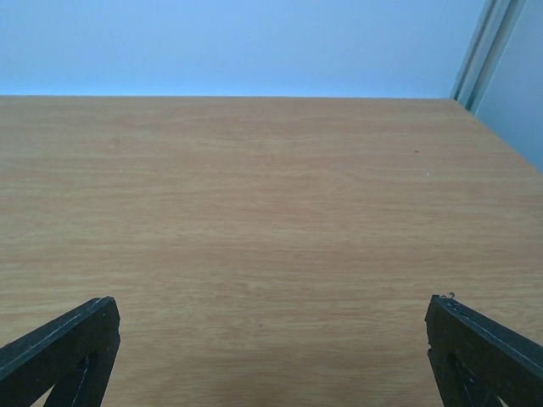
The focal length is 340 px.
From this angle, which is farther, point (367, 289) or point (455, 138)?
point (455, 138)

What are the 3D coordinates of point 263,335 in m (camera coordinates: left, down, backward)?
(0.003, 0.071, -0.177)

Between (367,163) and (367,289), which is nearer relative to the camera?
(367,289)

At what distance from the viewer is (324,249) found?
0.746 feet

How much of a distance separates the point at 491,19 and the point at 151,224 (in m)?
0.46

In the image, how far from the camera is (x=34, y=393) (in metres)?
0.06

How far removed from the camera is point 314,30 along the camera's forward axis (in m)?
0.42

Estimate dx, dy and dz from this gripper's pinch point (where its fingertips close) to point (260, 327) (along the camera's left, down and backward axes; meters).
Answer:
(0.006, 0.035, -0.085)

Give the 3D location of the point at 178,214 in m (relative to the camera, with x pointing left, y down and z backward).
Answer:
(0.068, 0.010, -0.252)

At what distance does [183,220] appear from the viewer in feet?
0.81

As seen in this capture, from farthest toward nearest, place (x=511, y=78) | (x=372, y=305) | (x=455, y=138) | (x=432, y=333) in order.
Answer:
(x=511, y=78)
(x=455, y=138)
(x=372, y=305)
(x=432, y=333)

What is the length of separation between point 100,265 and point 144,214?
52 mm

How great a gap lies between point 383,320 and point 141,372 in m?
0.13

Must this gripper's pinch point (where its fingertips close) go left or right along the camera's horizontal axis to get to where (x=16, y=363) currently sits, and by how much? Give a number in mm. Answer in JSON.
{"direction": "left", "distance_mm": 47}

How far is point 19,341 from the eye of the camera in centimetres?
6.7

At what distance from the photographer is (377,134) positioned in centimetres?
36.7

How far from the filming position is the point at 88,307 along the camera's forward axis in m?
0.09

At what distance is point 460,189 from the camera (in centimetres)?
28.9

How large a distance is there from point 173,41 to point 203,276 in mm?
336

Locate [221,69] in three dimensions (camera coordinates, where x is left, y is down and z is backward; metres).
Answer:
(0.064, -0.176, -0.442)

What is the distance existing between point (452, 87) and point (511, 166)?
20.0cm

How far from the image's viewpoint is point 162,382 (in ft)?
0.51

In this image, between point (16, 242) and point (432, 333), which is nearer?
point (432, 333)

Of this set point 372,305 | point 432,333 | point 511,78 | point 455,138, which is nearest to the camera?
point 432,333

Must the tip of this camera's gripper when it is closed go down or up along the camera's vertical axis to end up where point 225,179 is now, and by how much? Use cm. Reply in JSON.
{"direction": "up", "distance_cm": 5.3}

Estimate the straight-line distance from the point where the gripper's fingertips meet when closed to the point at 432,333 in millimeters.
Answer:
45

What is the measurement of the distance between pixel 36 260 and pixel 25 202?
72 mm
